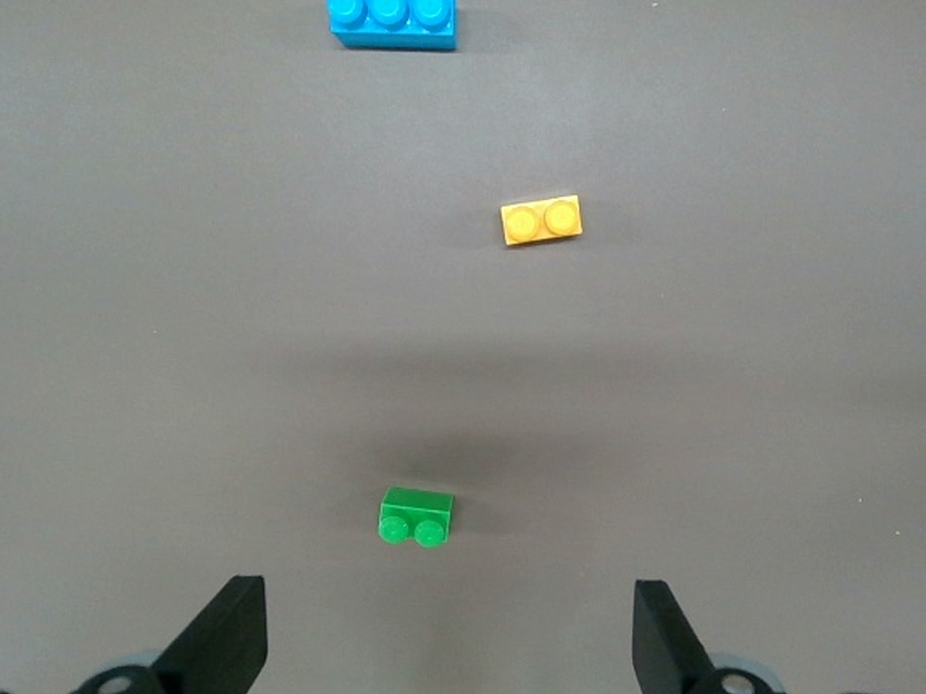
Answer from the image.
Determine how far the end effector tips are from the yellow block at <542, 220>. It measures 39.3 centimetres.
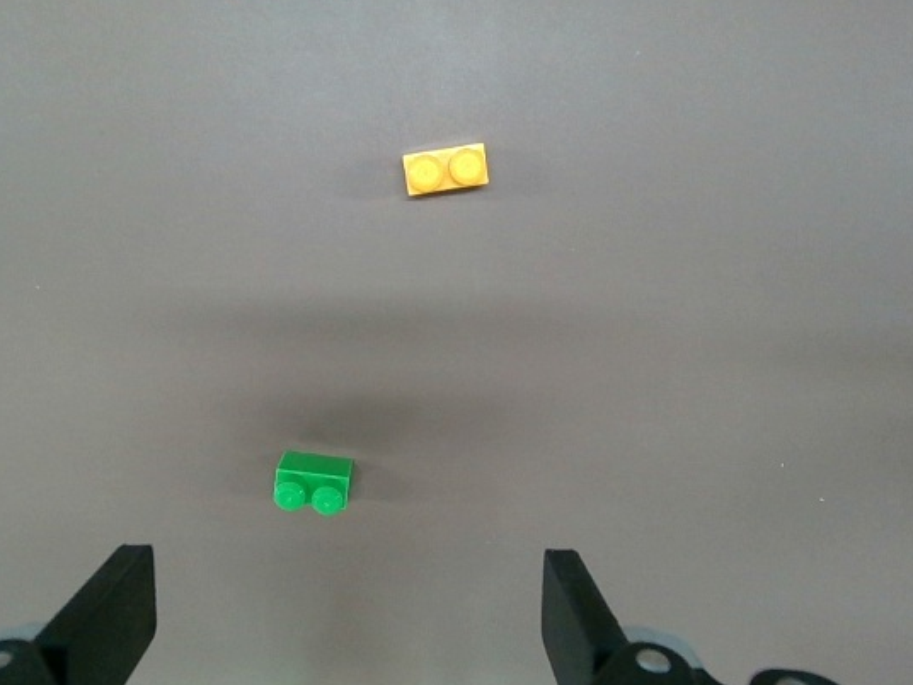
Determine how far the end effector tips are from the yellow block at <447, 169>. It measures 39.3 centimetres.
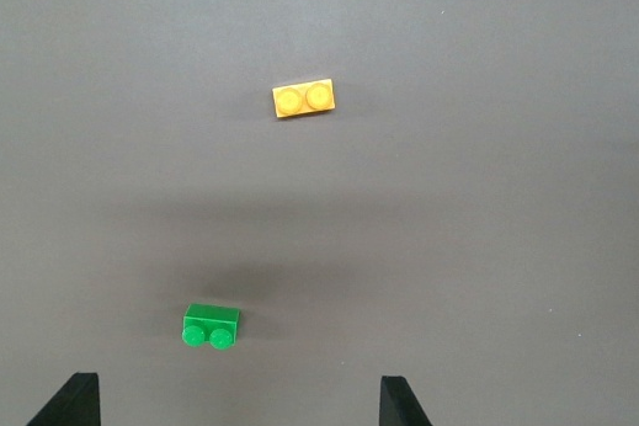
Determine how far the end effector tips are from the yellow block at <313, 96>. It measures 38.9 centimetres.
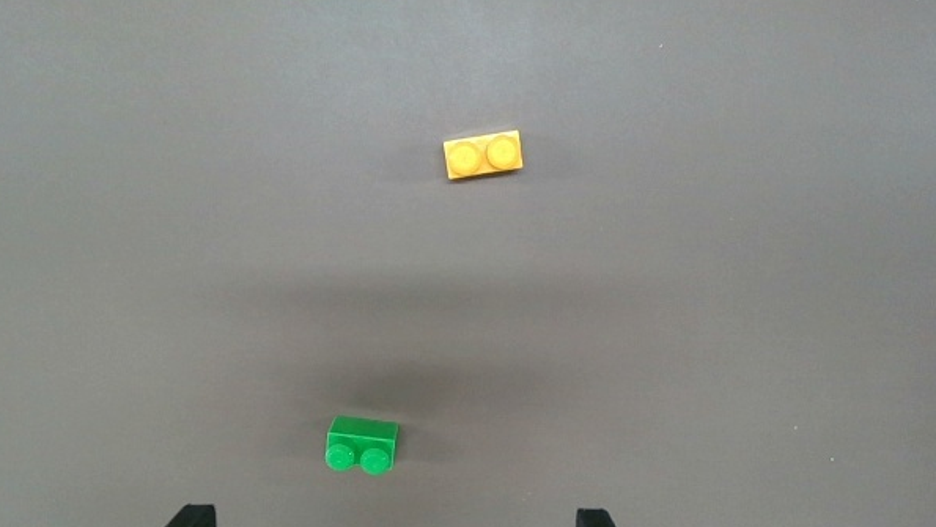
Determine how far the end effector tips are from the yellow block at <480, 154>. It measures 39.1 centimetres.
